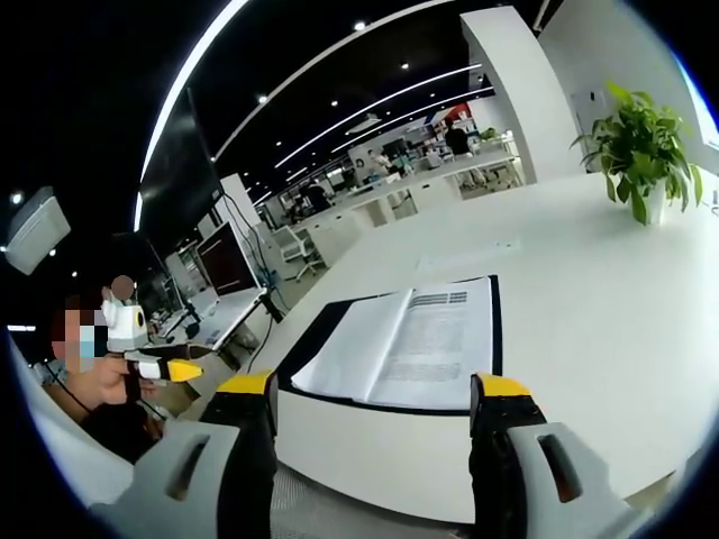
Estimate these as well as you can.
[request] Tell me the distance from the camera to the spot at pixel <561, 231>. Roughly is fine.
[reply] 18 inches
[request] For this photo, is the spot at pixel <431, 219> or the spot at pixel <211, 439> closer to the camera?
[reply] the spot at pixel <211, 439>
[request] Give the depth of the spot at pixel <421, 297> relative to the camera. Roughly is fine.
[reply] 20 inches
[request] Range to the spot at pixel <238, 195>? Roughly is fine.
[reply] 162 inches
[request] Say whether the spot at pixel <361, 419> is located less than 20 inches from the camera that shot this. Return a boolean.
[reply] true
[request] I'm wondering how far the spot at pixel <421, 297> is from the spot at pixel <231, 138>. Roughly is fine.
[reply] 155 inches
